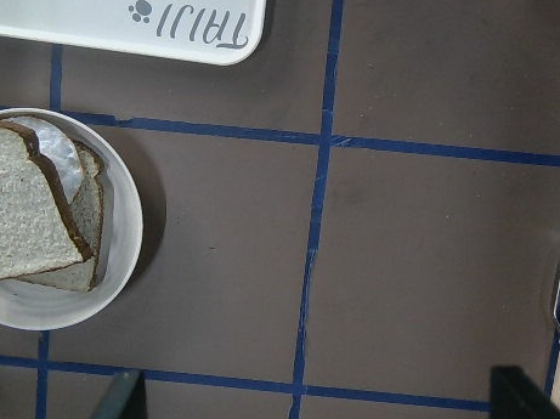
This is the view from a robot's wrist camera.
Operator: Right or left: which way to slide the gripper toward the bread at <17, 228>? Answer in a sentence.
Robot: To reach the bread at <17, 228>, the hand has to go left.
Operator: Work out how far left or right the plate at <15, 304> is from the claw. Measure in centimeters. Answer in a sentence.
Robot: In the left-right direction, the plate at <15, 304> is displaced from the claw by 25.2 cm left.
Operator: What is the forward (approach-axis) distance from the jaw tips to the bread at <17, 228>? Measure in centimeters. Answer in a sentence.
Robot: Looking down the gripper's axis, the fingertips are behind the bread at <17, 228> by 32.5 cm.
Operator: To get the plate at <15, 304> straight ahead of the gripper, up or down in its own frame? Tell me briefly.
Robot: You'd move down.
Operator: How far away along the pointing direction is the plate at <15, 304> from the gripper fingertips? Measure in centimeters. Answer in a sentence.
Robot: Projected onto the approach axis, the distance from the fingertips to the plate at <15, 304> comes to 35.6 cm.
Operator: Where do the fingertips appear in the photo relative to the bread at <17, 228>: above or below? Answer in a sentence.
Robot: The fingertips appear below the bread at <17, 228> in the photo.
